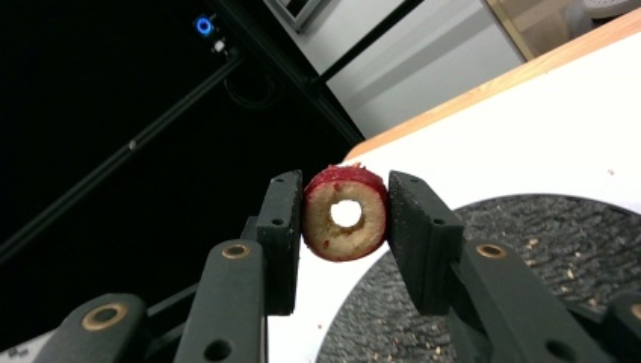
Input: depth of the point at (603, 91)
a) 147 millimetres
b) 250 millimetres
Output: b)
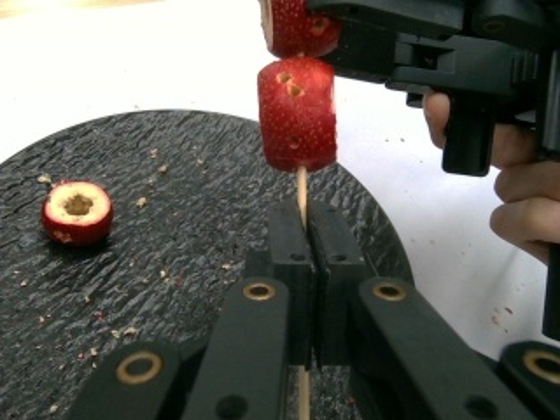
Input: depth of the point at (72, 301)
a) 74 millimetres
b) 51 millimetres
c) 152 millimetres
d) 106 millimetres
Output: c)
